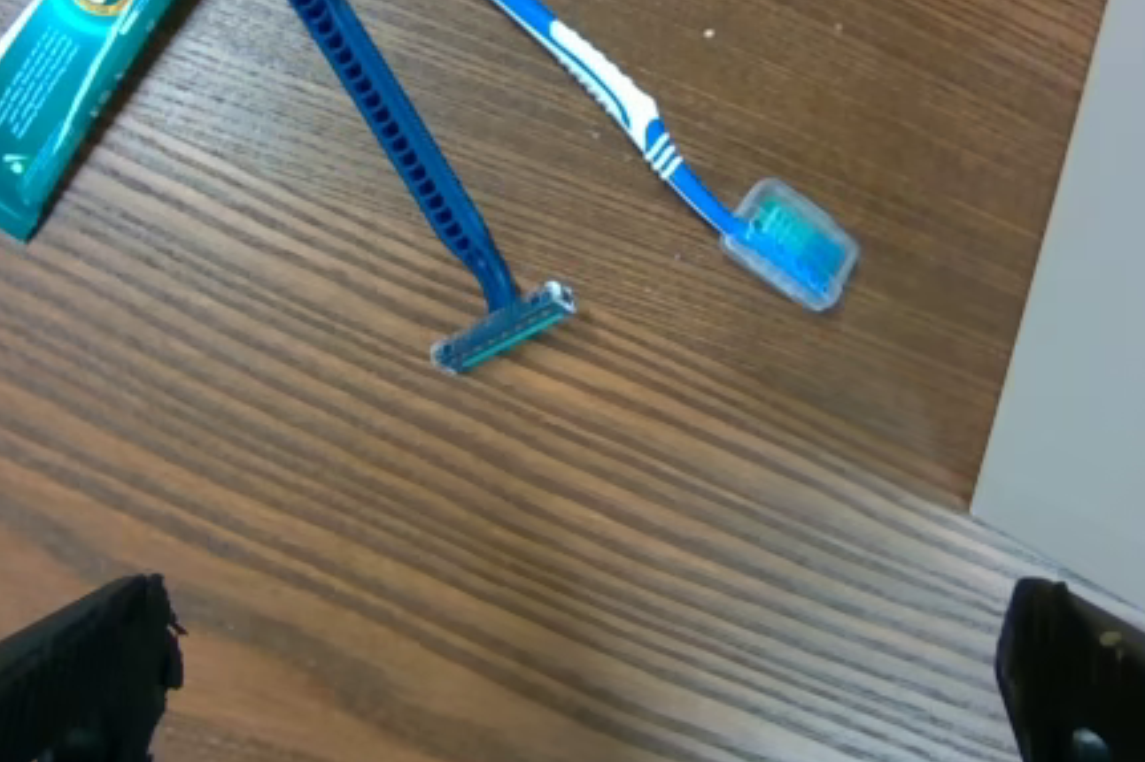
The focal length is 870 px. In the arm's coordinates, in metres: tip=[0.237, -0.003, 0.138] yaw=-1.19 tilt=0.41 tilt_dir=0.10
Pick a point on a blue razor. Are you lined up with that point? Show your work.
Blue razor: at (522, 314)
Going straight down, the gripper lands at: (523, 399)
Gap right in the picture ≈ -0.001 m
Gap up in the picture ≈ 0.024 m
Picture right, in the arm's axes = (cos(yaw), sin(yaw)) = (cos(-1.19), sin(-1.19)) = (0.372, -0.928)
Picture up, in the arm's axes = (-sin(yaw), cos(yaw)) = (0.928, 0.372)
Move = gap right * picture right + gap up * picture up = -0.001 * (0.372, -0.928) + 0.024 * (0.928, 0.372) = (0.022, 0.010) m
Goal = tip + move = (0.237, -0.003) + (0.022, 0.010) = (0.259, 0.007) m
Length of the move = sqrt(0.022^2 + 0.010^2) = 0.024 m
Lined up (within 0.02 m)? 0.024 >= 0.02, so no
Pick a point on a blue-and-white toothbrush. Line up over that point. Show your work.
Blue-and-white toothbrush: at (782, 234)
Going straight down, the gripper lands at: (523, 399)
Gap right in the picture ≈ 0.071 m
Gap up in the picture ≈ 0.047 m
Picture right, in the arm's axes = (cos(yaw), sin(yaw)) = (cos(-1.19), sin(-1.19)) = (0.372, -0.928)
Picture up, in the arm's axes = (-sin(yaw), cos(yaw)) = (0.928, 0.372)
Move = gap right * picture right + gap up * picture up = 0.071 * (0.372, -0.928) + 0.047 * (0.928, 0.372) = (0.070, -0.048) m
Goal = tip + move = (0.237, -0.003) + (0.070, -0.048) = (0.307, -0.051) m
Length of the move = sqrt(0.070^2 + (-0.048)^2) = 0.085 m
Lined up to begin with (within 0.02 m)? 0.085 >= 0.02, so no
